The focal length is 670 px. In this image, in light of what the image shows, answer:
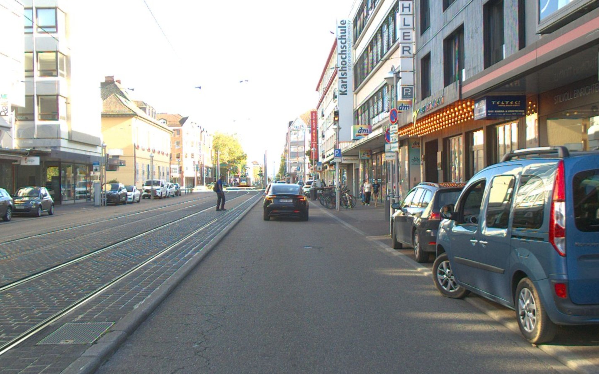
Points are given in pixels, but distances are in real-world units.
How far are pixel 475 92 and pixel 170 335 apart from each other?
39.5 feet

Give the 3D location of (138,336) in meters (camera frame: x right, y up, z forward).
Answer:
(-1.59, -1.41, 6.63)

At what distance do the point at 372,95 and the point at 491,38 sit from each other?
25338 millimetres

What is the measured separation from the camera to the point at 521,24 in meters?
17.8

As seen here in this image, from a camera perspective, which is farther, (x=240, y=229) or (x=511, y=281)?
(x=240, y=229)

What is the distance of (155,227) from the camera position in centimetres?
2237

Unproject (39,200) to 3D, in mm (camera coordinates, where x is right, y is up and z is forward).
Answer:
(-13302, -674, 34313)

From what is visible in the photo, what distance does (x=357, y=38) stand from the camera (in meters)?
53.8

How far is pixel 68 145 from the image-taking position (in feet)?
175

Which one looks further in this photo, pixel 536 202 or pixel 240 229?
pixel 240 229

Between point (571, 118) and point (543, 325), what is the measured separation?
40.0 feet

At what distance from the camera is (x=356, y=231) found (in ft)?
70.7

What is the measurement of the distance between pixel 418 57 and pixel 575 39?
64.6 ft

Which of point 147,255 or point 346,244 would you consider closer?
point 147,255

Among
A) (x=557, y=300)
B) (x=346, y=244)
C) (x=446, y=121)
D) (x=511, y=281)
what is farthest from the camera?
(x=446, y=121)

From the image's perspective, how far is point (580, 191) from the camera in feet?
20.1

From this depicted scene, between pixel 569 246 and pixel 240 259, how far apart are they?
8.30m

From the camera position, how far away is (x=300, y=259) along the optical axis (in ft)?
43.9

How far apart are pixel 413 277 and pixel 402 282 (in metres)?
0.64

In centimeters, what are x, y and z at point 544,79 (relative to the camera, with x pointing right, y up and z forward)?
(529, 222, 1460)

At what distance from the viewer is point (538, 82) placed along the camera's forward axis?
49.3 feet

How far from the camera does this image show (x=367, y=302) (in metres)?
8.79

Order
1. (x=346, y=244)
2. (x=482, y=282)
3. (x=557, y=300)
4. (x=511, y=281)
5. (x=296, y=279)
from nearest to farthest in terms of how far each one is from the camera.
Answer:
(x=557, y=300)
(x=511, y=281)
(x=482, y=282)
(x=296, y=279)
(x=346, y=244)
